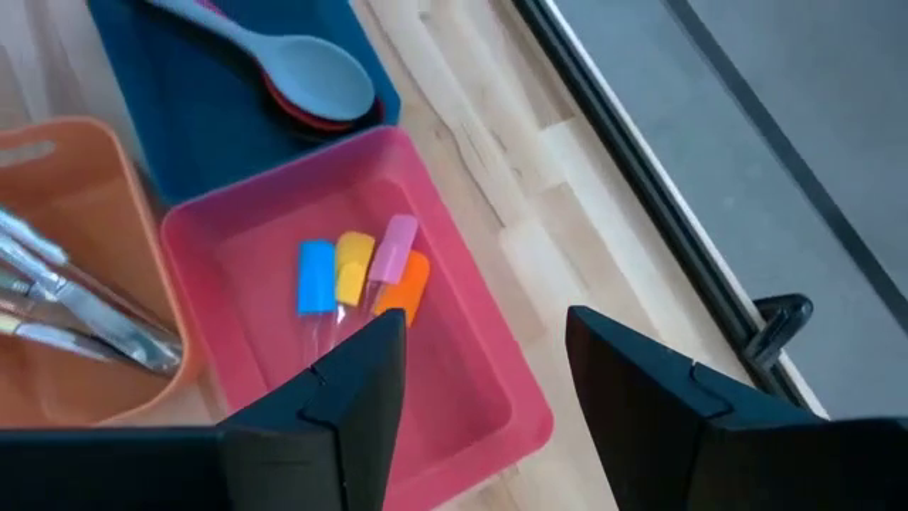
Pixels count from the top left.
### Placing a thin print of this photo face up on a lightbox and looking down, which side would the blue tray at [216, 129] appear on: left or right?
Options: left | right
left

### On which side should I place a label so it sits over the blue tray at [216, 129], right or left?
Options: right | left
left

